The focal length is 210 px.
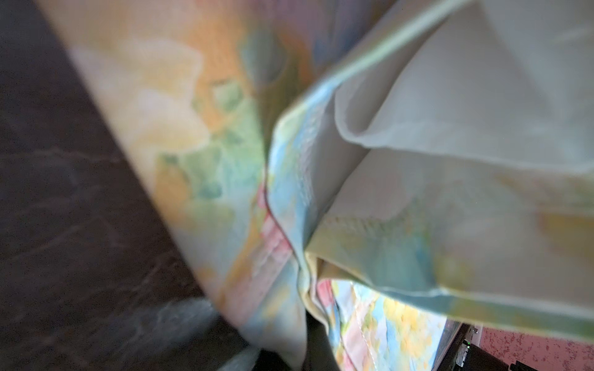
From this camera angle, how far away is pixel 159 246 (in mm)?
63

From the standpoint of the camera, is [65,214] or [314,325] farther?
[314,325]

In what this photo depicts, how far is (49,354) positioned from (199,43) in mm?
80

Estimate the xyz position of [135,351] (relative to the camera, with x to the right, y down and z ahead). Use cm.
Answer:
(-4.8, 4.8, 6.4)

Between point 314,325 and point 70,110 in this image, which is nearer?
point 70,110

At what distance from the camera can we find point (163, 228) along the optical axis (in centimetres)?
6.3

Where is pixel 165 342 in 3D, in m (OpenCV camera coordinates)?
(-0.042, 0.048, 0.068)

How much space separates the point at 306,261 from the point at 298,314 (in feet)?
0.055

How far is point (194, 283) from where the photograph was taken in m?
0.071

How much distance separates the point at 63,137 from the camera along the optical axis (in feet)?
0.155

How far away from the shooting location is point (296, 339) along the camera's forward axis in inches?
2.73

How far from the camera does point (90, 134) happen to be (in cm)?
5.0

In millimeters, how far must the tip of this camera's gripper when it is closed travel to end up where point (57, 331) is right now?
74

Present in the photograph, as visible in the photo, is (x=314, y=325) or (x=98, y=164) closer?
(x=98, y=164)

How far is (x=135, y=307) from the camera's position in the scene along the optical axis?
2.43 inches

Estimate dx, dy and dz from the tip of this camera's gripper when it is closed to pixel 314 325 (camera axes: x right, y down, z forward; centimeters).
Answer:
(0.8, -0.5, -2.1)

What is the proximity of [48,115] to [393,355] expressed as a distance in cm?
21.5

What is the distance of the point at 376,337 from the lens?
13.7 cm

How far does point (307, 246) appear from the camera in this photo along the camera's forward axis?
7.9 cm

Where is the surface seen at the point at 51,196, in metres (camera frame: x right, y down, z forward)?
(-0.056, 0.003, 0.048)

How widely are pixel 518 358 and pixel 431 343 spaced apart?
0.639 meters
